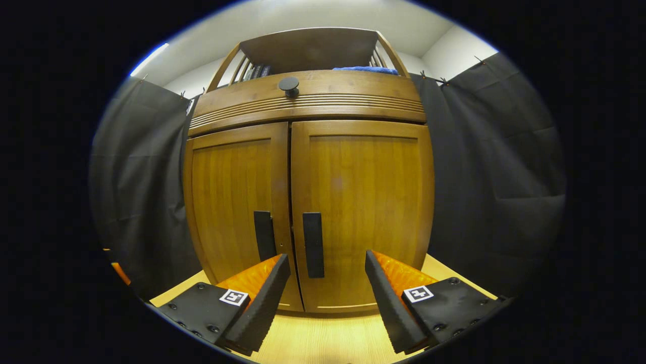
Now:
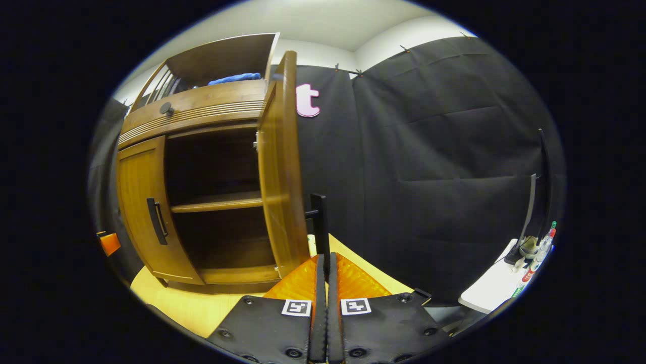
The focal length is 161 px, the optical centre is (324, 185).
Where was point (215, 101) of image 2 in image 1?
[362, 90]
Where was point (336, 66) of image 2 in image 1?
[422, 74]
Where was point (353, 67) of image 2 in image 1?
[434, 75]
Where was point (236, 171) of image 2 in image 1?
hidden
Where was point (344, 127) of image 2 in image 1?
[444, 138]
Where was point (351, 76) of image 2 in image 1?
[438, 84]
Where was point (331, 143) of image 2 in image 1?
[435, 155]
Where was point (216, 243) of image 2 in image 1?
hidden
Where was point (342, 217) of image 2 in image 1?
[437, 234]
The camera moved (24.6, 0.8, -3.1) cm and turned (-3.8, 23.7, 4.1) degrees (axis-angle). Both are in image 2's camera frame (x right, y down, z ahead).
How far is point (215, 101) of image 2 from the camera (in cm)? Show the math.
In image 1: (362, 90)
Lens distortion: too large to triangulate
Estimated depth ≈ 30.7 cm
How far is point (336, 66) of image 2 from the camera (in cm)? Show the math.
In image 1: (422, 74)
Lens distortion: too large to triangulate
Estimated depth ≈ 105.8 cm
